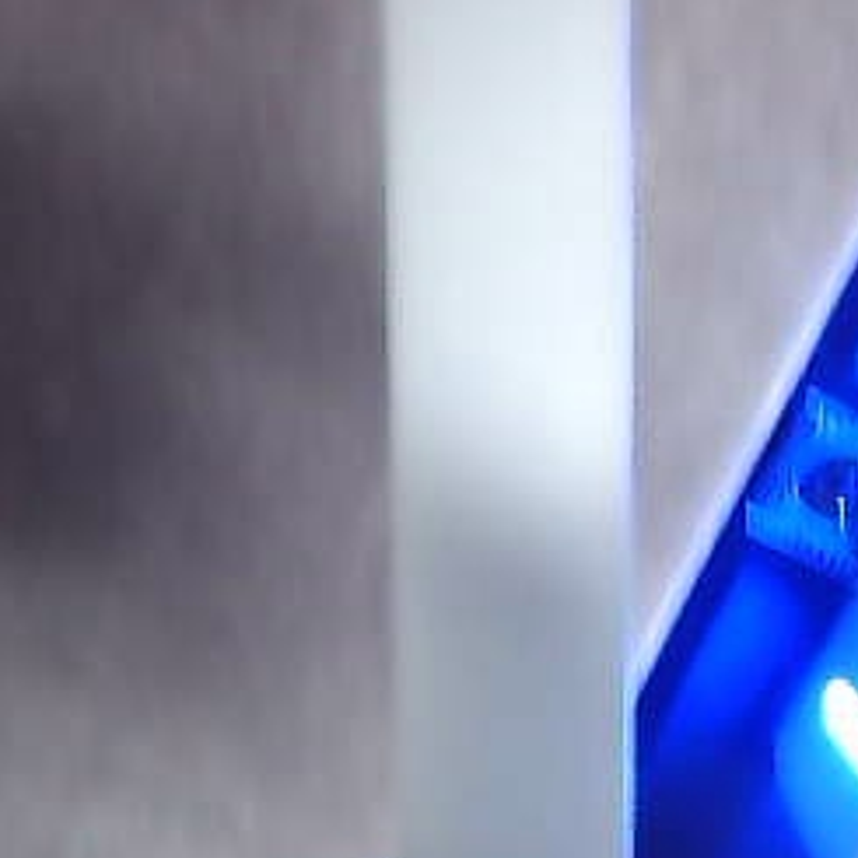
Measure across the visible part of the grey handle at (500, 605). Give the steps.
Actual size ≈ 1.6 cm
Opposite edges: (397, 606), (628, 604)
Size in pixels = √((628 - 397)² + (606 - 604)²) = 231 px
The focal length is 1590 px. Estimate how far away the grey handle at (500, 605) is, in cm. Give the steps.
Depth = focal length × actual size / size in pixels = 1590 × 1.6 / 231 = 11.0 cm
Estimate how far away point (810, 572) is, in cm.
86.0
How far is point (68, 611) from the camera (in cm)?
22.3
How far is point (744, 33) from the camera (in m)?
0.218
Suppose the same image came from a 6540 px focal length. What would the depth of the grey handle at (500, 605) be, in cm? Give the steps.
Depth = focal length × actual size / size in pixels = 6540 × 1.6 / 231 = 45.3 cm
